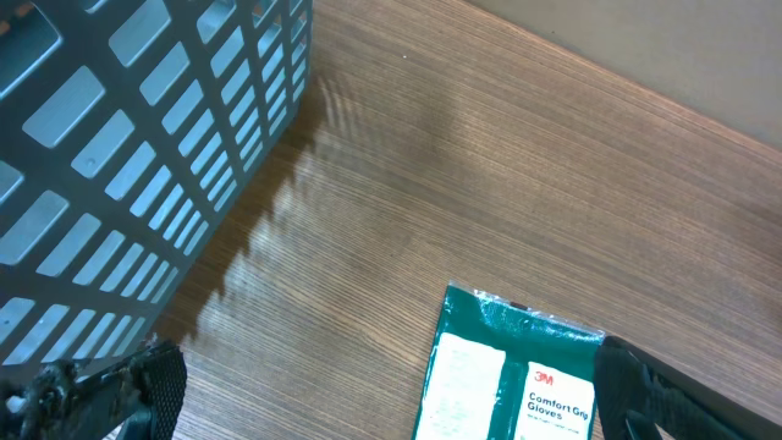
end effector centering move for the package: right: 8.9 cm / down: 17.6 cm
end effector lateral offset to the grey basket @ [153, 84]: left: 9.5 cm
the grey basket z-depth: 15.7 cm
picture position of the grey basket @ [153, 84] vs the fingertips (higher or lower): higher
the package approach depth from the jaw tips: 14.3 cm
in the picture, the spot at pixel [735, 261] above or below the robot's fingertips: above
